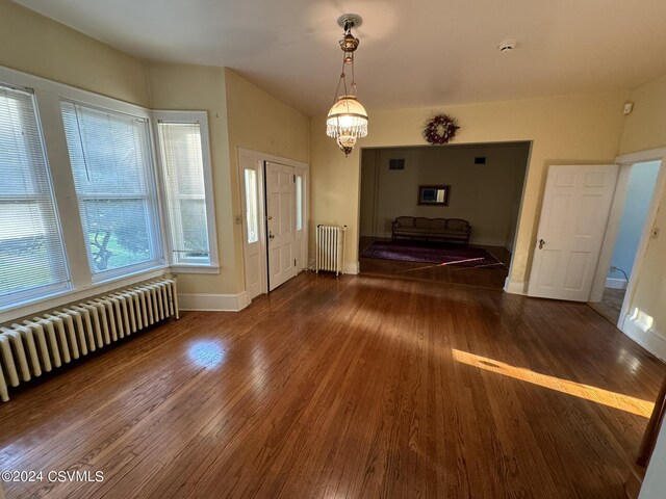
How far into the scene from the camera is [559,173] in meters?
3.80

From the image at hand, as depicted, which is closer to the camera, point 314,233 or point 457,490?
point 457,490

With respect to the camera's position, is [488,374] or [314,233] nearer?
[488,374]

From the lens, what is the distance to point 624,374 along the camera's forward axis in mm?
2443

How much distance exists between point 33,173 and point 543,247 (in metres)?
5.82

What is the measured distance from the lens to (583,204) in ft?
12.4

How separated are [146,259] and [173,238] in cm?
37

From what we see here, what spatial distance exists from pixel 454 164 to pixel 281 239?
621cm

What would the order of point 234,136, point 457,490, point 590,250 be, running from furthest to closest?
point 590,250
point 234,136
point 457,490

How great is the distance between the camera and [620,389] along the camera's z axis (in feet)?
7.39

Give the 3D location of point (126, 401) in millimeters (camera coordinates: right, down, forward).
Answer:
(-1530, 1129, 2027)

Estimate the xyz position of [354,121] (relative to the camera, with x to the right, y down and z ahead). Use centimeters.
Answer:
(16, -97, 207)

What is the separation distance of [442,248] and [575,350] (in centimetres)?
492

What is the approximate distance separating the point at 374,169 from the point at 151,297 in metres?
7.38

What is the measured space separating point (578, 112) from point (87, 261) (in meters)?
6.05

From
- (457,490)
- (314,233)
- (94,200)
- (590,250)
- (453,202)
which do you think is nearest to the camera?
(457,490)

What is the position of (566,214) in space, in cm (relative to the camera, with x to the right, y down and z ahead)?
(329, -49, 386)

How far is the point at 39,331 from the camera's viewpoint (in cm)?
209

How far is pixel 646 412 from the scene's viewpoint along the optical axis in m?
2.01

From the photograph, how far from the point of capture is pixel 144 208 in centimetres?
307

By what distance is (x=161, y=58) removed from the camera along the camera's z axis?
2.86 meters

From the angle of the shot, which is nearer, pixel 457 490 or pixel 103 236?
pixel 457 490

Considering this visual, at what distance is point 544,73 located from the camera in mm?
3027
